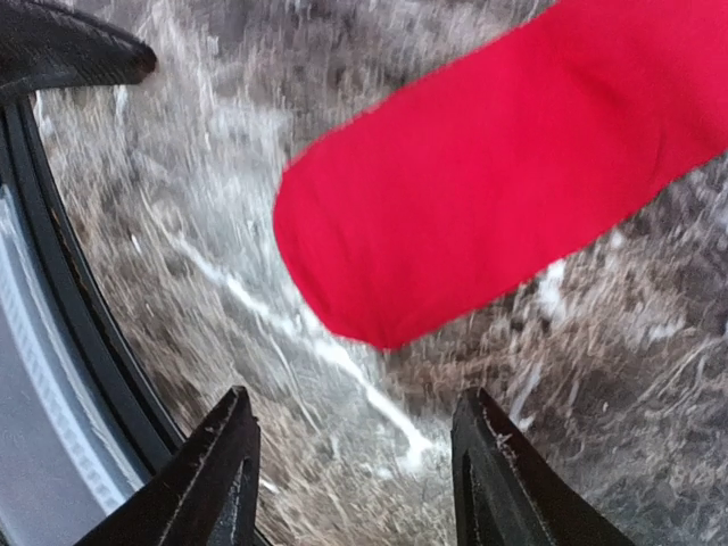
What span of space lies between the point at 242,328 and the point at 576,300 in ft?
0.417

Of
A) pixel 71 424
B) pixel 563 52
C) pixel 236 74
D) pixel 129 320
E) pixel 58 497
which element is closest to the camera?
pixel 563 52

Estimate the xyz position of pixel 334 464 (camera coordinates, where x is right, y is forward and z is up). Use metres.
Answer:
(-0.007, 0.146, -0.077)

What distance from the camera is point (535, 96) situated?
115mm

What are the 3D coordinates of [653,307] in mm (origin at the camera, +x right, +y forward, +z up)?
(104, 107, -12)

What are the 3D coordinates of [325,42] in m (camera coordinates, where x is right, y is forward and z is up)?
(-0.011, 0.139, 0.094)

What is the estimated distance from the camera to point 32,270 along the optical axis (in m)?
0.208

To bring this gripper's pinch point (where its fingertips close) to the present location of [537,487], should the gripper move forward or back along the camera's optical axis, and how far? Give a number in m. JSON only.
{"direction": "back", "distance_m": 0.035}

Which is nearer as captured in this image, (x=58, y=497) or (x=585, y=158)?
(x=585, y=158)

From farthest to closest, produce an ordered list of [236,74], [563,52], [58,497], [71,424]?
[58,497], [71,424], [236,74], [563,52]

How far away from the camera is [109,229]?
180mm

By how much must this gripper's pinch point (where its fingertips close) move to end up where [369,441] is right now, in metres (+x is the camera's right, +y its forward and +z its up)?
(0.005, 0.060, -0.035)

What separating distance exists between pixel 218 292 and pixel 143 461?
119 millimetres

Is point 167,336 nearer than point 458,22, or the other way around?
point 458,22

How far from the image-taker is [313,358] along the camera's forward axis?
14.6cm

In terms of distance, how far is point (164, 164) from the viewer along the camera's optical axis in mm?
166

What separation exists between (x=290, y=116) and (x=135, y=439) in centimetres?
18.8

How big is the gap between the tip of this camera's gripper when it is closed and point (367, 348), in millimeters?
59

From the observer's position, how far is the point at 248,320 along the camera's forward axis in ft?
0.506

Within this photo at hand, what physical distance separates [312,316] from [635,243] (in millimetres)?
120

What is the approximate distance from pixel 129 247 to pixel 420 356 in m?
0.149

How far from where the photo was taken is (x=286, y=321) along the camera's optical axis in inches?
5.87

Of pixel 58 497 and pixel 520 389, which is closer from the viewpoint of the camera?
pixel 520 389

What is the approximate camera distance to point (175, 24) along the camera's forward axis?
0.163 m

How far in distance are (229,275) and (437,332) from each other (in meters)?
0.086

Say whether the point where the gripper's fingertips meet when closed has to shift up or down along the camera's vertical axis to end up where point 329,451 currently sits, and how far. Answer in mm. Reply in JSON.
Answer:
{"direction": "down", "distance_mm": 41}

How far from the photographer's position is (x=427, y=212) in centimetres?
13.0
